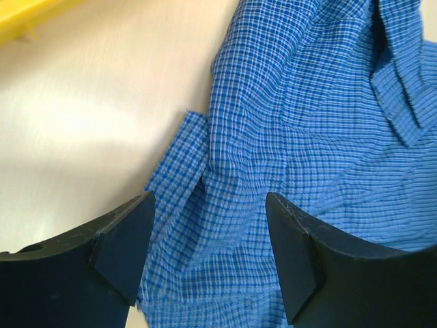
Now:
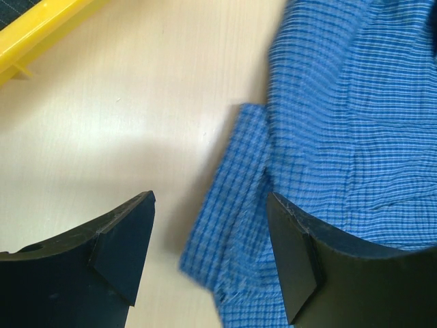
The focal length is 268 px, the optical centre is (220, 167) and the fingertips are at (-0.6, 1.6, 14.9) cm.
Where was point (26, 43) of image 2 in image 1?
[41, 5]
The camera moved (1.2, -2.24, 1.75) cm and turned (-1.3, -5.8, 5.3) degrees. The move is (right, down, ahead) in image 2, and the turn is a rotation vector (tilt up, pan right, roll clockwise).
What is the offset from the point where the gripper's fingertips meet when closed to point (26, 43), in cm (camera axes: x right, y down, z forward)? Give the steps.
In image 1: (41, 5)
Lens distortion: small
With the camera's turn undone = (41, 5) rotated by (1.3, 5.8, -5.3) degrees = (62, 22)
Parallax in x = 62 - 26 = 36 px
Pixels from centre = 62 - 220 = -158 px
Depth = (focal length * move right - pixels from centre * move ahead) / parallax = (268 * 1.2 - (-158) * 1.75) / 36 = (321.6 - (-276.5)) / 36 = 598.1 / 36 = 16.6 cm
Right of the camera: about -12.2 cm
Down from the camera: about -7.8 cm
Offset = (right, down, depth) - fingertips = (-12.2, -7.8, 16.6) - (-0.6, 1.6, 14.9) = (-11.6, -9.4, 1.7) cm
Between the fingers? no
